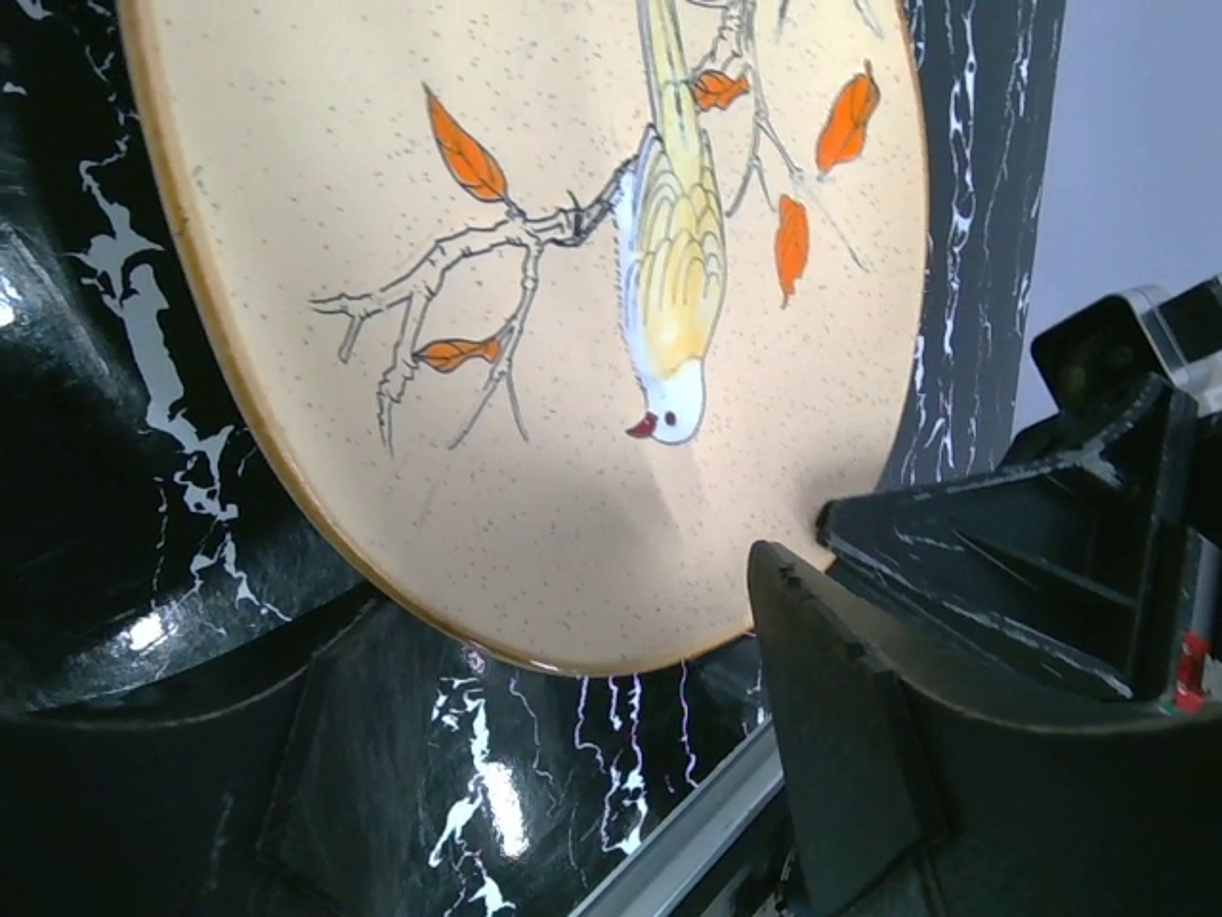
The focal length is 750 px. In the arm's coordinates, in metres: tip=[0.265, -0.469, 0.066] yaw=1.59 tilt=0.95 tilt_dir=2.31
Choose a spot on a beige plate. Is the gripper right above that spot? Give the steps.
Beige plate: at (485, 234)
Spot straight below the gripper: (604, 562)
Offset right in the image ≈ -0.023 m
Offset up in the image ≈ 0.062 m
Image right, in the arm's axes = (cos(yaw), sin(yaw)) = (cos(1.59), sin(1.59)) = (-0.019, 1.000)
Image up, in the arm's axes = (-sin(yaw), cos(yaw)) = (-1.000, -0.019)
Move = offset right · image right + offset up · image up = -0.023 · (-0.019, 1.000) + 0.062 · (-1.000, -0.019) = (-0.062, -0.024) m
Target = tip + move = (0.265, -0.469) + (-0.062, -0.024) = (0.203, -0.493) m
Length of the move = √((-0.062)² + (-0.024)²) = 0.066 m
Lined up (within 0.02 m)? 0.066 ≥ 0.02, so no
